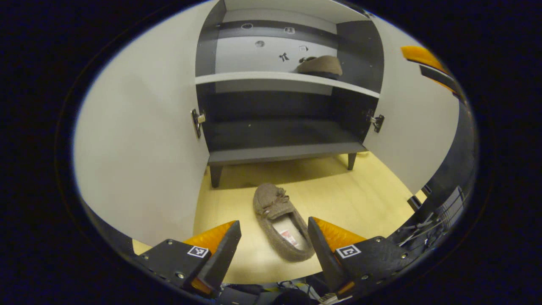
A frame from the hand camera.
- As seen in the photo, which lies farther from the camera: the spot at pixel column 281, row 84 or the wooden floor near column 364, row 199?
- the spot at pixel column 281, row 84
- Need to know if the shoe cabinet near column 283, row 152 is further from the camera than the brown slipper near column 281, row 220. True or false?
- true
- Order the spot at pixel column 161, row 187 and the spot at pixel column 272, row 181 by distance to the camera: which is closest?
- the spot at pixel column 161, row 187
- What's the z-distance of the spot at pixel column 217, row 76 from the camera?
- approximately 181 mm
